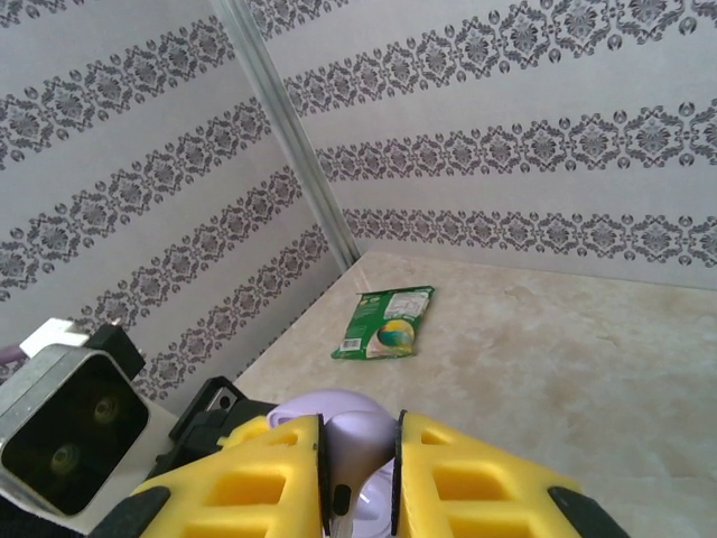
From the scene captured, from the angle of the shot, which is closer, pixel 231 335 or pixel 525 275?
pixel 525 275

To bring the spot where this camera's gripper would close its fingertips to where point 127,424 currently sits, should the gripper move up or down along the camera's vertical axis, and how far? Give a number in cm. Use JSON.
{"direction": "down", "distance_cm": 2.0}

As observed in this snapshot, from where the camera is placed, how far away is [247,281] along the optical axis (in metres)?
0.81

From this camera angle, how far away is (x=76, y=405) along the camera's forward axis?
0.14 meters

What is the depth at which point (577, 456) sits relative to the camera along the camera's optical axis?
0.44 m

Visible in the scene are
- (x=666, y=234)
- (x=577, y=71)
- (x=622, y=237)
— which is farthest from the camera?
(x=622, y=237)

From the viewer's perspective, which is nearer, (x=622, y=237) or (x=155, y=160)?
(x=622, y=237)

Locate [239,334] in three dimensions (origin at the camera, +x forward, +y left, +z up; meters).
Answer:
(0.815, 0.221, -0.112)

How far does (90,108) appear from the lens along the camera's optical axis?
605 millimetres

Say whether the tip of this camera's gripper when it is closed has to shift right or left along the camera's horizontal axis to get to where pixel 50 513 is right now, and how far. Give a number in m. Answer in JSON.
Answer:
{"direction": "left", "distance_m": 0.097}

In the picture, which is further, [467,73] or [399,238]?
[399,238]

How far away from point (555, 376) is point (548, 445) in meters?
0.09

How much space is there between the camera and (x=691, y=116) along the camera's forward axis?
44.1cm

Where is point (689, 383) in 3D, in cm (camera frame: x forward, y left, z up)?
(45.2, -34.3, -11.4)

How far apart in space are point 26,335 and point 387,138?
1.942ft

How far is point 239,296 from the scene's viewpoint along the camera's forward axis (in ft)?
2.65

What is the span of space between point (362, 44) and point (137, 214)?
420 millimetres

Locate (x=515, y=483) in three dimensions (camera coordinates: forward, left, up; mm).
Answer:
(64, -23, -31)

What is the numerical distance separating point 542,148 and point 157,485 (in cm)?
59.4

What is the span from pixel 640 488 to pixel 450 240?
0.46 m

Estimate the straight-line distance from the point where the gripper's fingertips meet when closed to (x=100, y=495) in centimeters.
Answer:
11.8

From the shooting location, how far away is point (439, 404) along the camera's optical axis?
554mm

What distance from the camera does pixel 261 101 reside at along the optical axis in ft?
2.59

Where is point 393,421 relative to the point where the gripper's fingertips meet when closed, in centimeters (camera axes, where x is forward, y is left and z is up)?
(-0.1, -0.7, 0.4)

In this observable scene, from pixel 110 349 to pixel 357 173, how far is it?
688 mm

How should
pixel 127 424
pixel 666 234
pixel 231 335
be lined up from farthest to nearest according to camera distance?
pixel 231 335 → pixel 666 234 → pixel 127 424

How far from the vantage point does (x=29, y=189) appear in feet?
1.86
